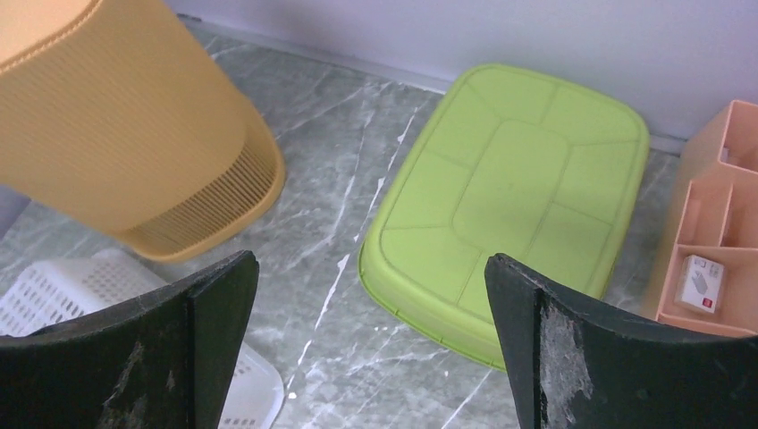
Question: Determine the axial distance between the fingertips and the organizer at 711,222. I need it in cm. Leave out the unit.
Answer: 17.5

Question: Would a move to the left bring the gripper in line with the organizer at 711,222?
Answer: No.

